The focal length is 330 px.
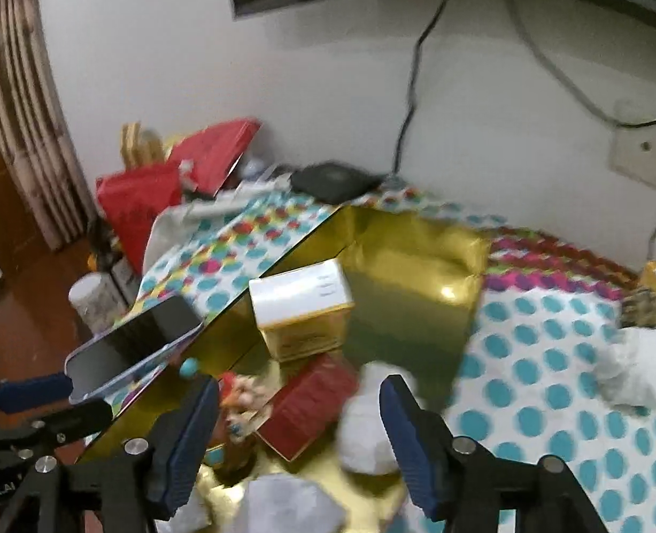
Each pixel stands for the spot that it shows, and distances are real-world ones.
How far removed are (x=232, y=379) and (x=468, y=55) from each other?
43.6cm

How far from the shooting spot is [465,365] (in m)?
0.23

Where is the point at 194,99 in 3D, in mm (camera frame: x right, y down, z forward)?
(-321, -426, 699)

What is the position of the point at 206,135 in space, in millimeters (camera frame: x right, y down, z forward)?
(-244, -277, 612)

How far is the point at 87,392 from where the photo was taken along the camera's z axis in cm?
21.4

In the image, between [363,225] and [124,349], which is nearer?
[124,349]

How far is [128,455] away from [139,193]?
472mm

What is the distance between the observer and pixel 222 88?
620 mm

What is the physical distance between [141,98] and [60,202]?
1704 mm

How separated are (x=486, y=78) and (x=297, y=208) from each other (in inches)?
12.46

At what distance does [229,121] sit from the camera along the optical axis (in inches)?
24.35

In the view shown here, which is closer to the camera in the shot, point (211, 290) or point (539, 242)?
point (211, 290)

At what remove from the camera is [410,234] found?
12.87 inches

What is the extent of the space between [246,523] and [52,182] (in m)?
2.68

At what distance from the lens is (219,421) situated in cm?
15.7

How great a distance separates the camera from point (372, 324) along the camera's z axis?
10.68 inches

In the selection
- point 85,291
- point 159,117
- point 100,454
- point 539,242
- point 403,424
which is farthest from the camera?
point 159,117

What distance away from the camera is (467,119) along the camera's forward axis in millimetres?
381

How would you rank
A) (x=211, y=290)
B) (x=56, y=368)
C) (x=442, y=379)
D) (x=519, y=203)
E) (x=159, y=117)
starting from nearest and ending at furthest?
(x=442, y=379)
(x=211, y=290)
(x=519, y=203)
(x=159, y=117)
(x=56, y=368)

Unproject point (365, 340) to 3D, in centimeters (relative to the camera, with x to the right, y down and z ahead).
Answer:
(3.0, 5.8, 25.7)

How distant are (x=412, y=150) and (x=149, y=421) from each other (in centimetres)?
46.3

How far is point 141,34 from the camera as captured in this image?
678 mm

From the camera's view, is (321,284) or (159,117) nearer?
(321,284)
